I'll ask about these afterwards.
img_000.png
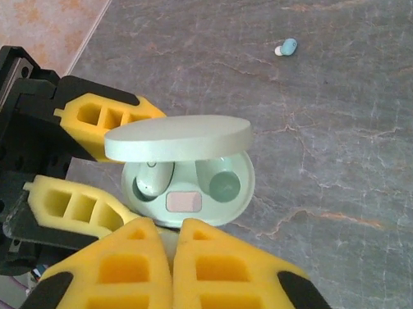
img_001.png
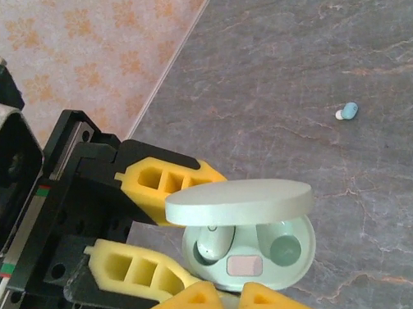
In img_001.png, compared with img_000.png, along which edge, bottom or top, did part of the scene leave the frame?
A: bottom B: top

A

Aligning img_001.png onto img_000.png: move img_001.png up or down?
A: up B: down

A

